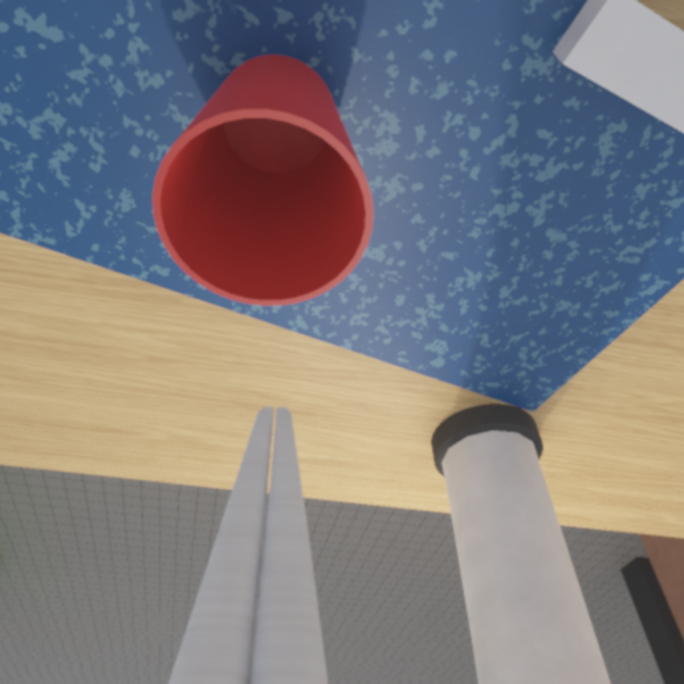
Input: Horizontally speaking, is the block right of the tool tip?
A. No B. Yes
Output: B
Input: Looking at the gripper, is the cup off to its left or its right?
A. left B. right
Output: A
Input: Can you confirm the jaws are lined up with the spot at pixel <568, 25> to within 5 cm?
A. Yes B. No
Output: B
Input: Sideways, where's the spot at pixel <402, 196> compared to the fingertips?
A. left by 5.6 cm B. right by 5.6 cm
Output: B
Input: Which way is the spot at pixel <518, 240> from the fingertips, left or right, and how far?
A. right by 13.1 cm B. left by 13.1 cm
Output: A
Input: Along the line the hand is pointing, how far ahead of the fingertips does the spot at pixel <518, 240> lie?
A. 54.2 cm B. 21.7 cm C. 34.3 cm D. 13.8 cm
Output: B
